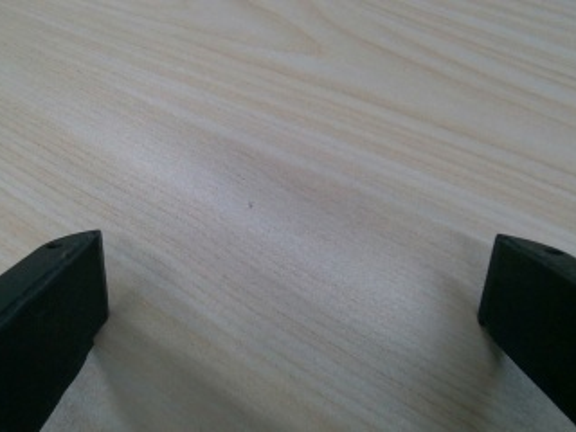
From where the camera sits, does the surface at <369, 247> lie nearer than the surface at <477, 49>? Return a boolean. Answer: true
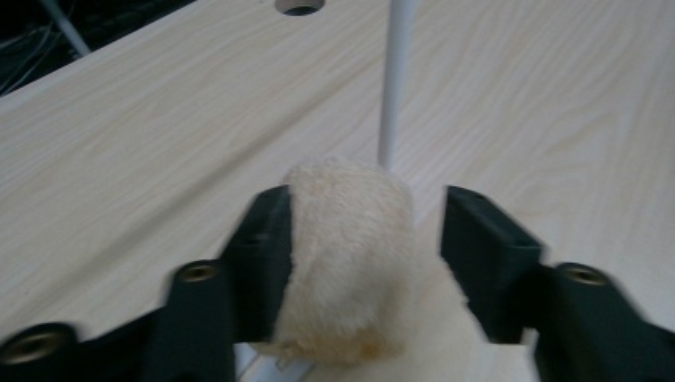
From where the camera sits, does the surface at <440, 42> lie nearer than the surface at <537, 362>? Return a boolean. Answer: false
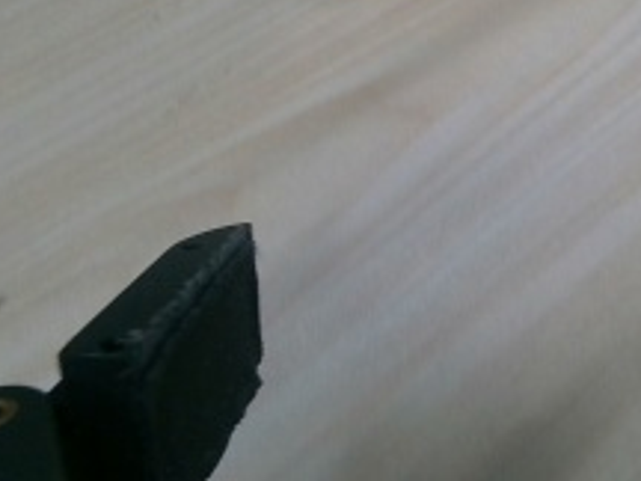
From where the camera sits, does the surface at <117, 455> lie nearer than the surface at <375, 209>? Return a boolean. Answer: true
